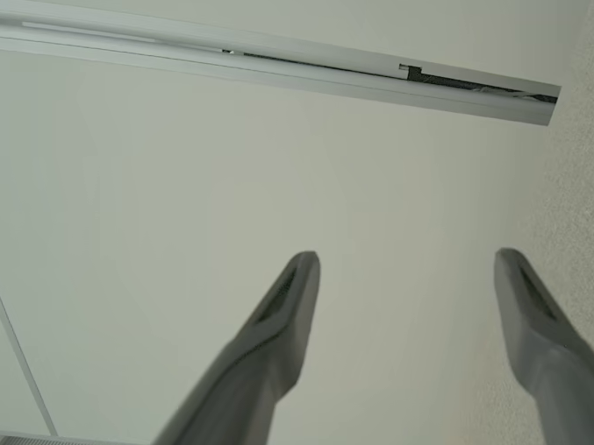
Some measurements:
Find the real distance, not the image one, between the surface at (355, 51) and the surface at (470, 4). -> 17.9 cm
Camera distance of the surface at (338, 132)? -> 70.5 cm
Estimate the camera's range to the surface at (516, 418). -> 34.9 cm
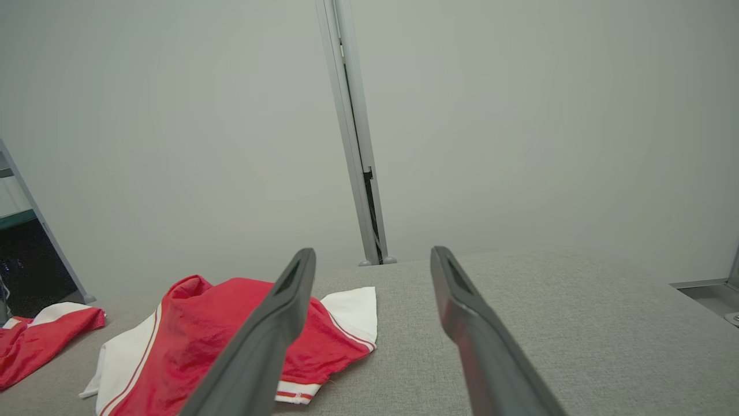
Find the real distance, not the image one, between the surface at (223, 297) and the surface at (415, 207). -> 55.7 cm
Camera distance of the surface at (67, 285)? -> 157.3 cm
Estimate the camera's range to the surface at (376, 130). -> 69.7 cm
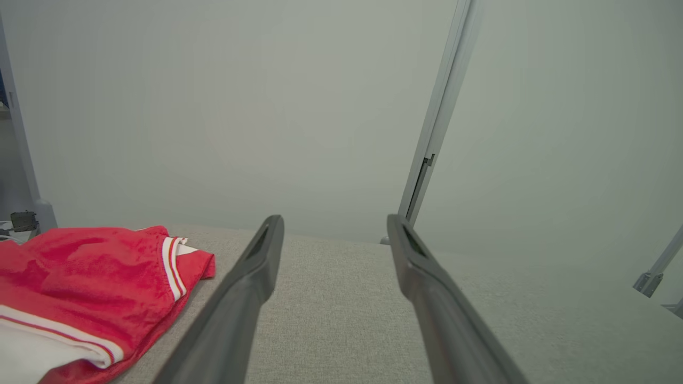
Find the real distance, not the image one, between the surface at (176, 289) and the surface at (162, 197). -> 52.8 cm
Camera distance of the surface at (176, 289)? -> 26.2 cm
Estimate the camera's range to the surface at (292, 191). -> 71.3 cm
